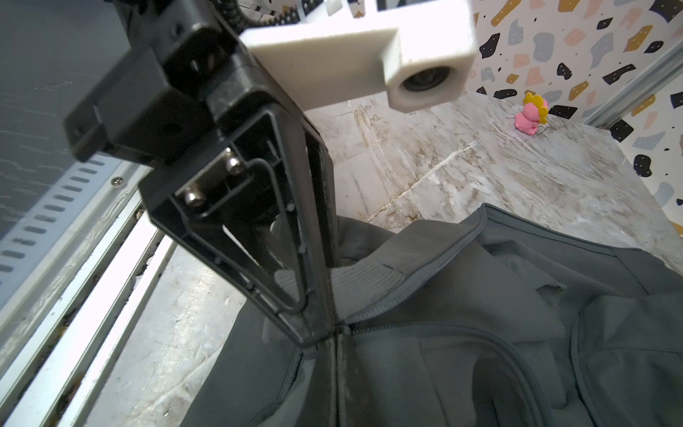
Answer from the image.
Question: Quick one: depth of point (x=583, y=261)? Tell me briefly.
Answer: Roughly 11.2 inches.

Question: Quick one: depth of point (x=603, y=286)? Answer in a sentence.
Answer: The camera is 9.8 inches from point (x=603, y=286).

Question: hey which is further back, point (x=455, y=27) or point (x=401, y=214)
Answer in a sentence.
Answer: Point (x=401, y=214) is deeper.

